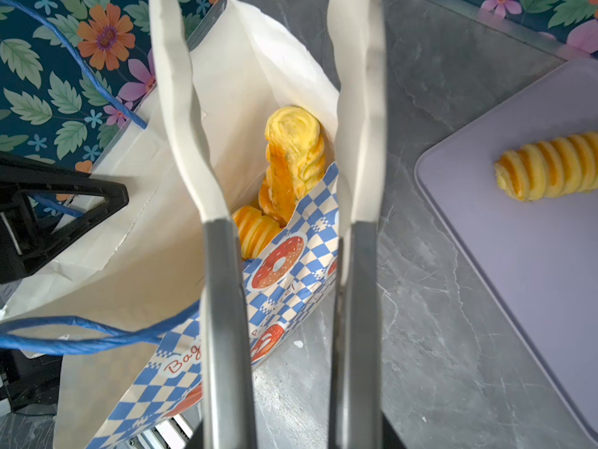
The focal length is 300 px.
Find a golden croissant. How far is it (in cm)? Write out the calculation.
Pixel: (593, 160)
Endpoints: (563, 137), (574, 192)
Size in pixels = sqrt((574 - 563)**2 + (192 - 137)**2) = 56 px
Real size ~ 6.3 cm
Distance = focal length * real size / size in pixels = 300 * 6.3 / 56 = 33.8 cm
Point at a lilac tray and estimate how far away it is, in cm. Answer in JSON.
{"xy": [587, 265], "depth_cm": 36.2}
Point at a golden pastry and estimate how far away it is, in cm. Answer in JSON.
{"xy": [258, 227], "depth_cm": 35.7}
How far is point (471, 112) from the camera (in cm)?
43.2
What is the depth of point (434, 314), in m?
0.394
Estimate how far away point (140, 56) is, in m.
0.594
